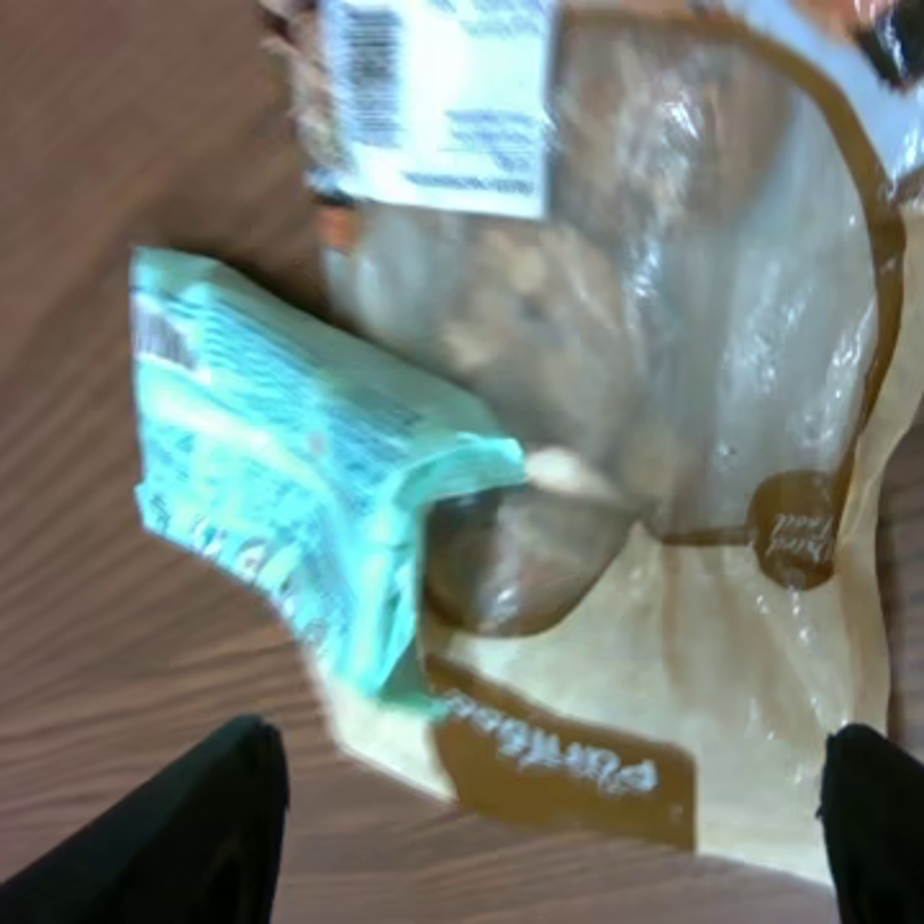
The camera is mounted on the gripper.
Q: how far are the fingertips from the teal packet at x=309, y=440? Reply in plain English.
10.9 cm away.
